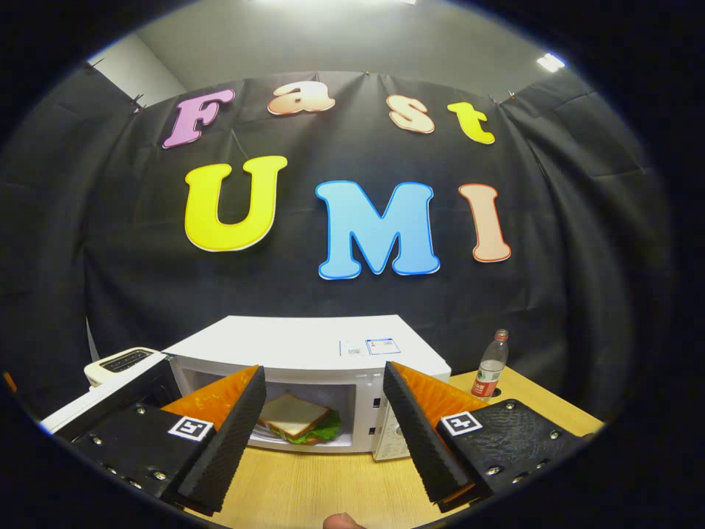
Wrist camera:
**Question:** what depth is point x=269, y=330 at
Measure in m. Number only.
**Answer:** 0.411

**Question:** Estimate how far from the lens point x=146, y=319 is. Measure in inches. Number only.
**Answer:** 20.2

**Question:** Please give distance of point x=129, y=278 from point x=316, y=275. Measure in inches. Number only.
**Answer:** 24.8

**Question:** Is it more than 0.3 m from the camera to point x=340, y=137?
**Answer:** yes

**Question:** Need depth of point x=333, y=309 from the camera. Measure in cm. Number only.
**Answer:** 60.9

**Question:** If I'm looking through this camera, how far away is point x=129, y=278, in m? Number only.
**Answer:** 0.505

